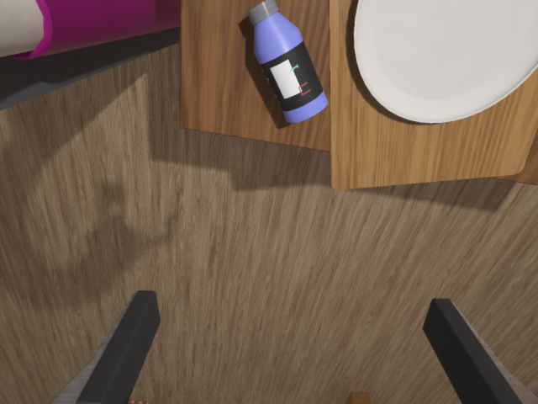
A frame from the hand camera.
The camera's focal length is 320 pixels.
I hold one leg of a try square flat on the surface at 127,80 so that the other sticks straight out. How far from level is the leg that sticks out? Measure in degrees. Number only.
90
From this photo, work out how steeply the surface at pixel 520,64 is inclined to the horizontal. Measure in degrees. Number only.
22
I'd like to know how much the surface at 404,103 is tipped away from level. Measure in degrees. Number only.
21
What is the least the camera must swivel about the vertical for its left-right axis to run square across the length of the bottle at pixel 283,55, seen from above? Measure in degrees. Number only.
29
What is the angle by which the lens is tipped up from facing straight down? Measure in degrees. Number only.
32
